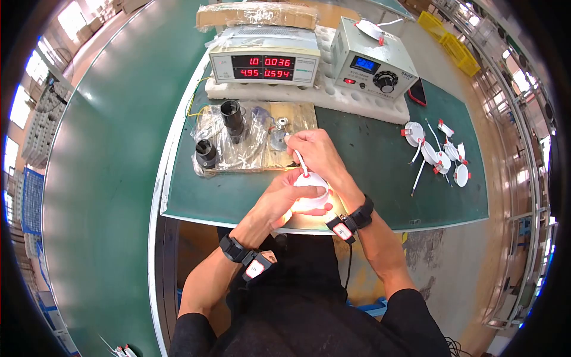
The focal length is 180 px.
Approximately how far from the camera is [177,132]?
1.319 feet

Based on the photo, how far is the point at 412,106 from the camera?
1.532 ft

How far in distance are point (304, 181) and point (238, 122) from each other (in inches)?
6.61

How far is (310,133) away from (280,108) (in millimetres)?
123

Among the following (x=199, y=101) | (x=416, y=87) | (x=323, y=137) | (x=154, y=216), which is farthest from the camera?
(x=416, y=87)

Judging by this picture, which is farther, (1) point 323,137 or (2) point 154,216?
(2) point 154,216

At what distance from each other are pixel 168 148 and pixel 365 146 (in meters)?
0.50

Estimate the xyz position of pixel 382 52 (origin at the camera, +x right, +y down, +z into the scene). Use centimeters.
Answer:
(22.1, -27.6, 29.5)

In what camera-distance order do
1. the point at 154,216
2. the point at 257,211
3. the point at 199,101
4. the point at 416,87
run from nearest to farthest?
the point at 257,211 < the point at 154,216 < the point at 199,101 < the point at 416,87

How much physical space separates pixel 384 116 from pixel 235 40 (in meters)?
0.40

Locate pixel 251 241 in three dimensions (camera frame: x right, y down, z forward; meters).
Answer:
(-0.055, 0.111, 0.292)

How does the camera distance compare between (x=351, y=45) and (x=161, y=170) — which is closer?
(x=351, y=45)

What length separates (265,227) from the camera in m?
0.29

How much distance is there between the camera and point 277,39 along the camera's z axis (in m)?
0.29

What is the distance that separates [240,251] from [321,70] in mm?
464

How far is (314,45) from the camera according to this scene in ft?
0.96

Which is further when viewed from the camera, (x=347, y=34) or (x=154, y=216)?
(x=154, y=216)

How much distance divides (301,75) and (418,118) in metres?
0.42

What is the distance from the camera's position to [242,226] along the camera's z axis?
28.4cm

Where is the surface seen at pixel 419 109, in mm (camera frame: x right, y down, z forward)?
(463, -228, 465)

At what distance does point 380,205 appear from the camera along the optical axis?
0.39 m

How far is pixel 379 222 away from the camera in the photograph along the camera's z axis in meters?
0.30

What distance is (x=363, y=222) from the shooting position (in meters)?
0.30
